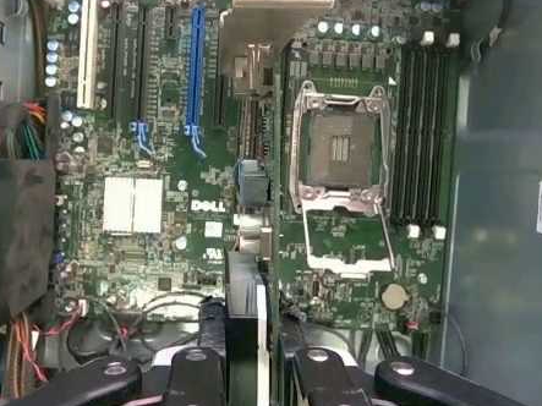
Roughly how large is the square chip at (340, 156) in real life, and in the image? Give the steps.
True size ≈ 5.9 cm
Endpoints: (338, 187), (344, 111)
Size in pixels = √((344 - 338)² + (187 - 111)²) = 76 px
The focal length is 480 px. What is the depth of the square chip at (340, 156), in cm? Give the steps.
Distance from the camera = focal length × true size / size in pixels = 480 × 5.9 / 76 = 37.3 cm
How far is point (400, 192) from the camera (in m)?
0.377
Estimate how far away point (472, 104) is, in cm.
36.2
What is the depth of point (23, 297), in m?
0.308
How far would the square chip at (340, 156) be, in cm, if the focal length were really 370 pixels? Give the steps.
Distance from the camera = focal length × true size / size in pixels = 370 × 5.9 / 76 = 28.7 cm
